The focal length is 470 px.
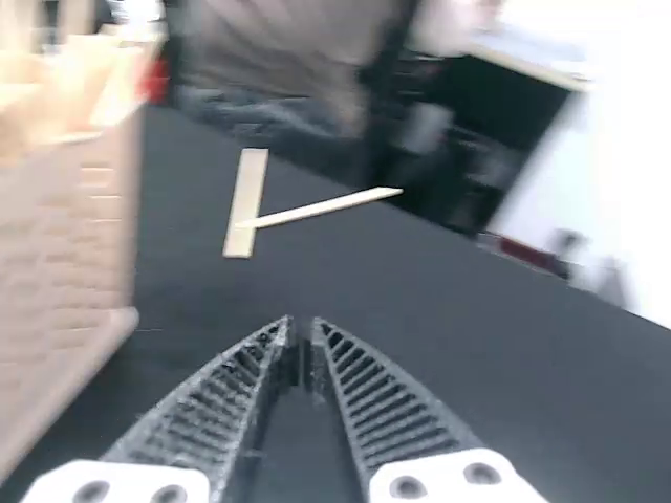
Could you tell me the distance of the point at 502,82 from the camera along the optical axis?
5.142 ft

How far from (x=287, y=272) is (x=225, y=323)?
0.246 feet

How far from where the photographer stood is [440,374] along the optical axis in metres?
0.345

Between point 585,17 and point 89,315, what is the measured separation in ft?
5.565

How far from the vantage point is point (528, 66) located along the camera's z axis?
1417 mm

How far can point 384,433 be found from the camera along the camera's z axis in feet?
0.286

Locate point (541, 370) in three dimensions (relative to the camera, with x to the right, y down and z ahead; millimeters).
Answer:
(164, 97, 371)

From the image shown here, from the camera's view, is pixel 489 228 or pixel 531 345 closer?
pixel 531 345

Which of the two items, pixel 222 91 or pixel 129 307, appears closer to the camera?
pixel 129 307

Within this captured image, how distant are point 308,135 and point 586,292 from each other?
20.44 inches

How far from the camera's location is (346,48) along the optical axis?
0.724m

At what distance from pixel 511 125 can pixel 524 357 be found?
1.442 m

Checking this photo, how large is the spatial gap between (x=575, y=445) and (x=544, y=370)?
6.5 cm

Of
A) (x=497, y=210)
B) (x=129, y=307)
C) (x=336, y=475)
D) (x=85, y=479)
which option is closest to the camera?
(x=85, y=479)

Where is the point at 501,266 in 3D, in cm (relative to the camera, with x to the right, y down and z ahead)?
(16.9, 2.1, 46.9)

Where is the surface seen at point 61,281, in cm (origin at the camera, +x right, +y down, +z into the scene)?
(-12.5, 1.7, 22.3)

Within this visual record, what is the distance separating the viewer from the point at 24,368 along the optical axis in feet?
0.716

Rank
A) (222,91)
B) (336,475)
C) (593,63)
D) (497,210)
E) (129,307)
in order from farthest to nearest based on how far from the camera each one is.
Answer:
(497,210), (593,63), (222,91), (129,307), (336,475)

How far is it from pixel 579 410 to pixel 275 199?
315mm

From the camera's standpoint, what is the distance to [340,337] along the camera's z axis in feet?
0.401

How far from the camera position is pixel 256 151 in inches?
21.28

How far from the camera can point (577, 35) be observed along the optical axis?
1.504 metres

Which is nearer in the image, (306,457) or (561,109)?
(306,457)
